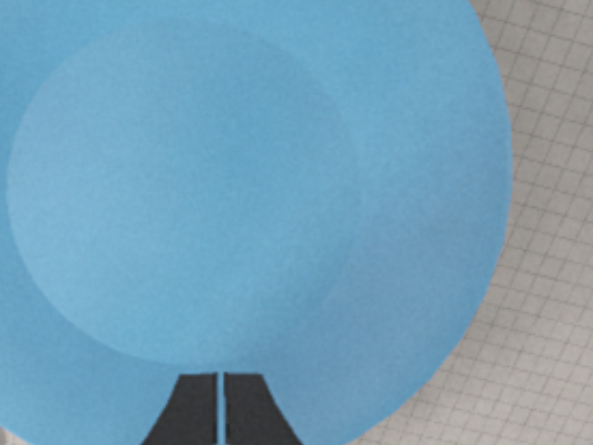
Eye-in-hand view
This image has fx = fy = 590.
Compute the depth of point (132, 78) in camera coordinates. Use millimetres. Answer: The depth of point (132, 78) is 235 mm.
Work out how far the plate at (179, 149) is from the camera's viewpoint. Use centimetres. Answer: Relative to the camera, the plate at (179, 149) sits at a depth of 24.5 cm.
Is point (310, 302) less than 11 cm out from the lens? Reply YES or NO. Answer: NO
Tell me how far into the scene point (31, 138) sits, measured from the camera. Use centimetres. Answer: The distance between the lens and point (31, 138) is 23.6 cm.
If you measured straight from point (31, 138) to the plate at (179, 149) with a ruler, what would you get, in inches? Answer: As the crow flies, point (31, 138) to the plate at (179, 149) is 2.4 in.
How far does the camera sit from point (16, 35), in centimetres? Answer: Relative to the camera, point (16, 35) sits at a depth of 22.0 cm.
